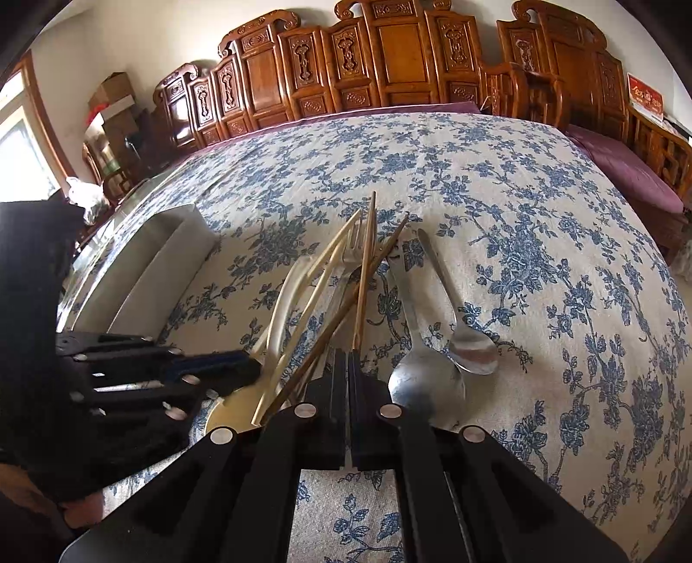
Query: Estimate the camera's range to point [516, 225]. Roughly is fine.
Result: ~21 centimetres.
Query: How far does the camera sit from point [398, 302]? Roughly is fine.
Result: ~18 centimetres.
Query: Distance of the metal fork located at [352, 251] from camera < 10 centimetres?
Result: Nope.
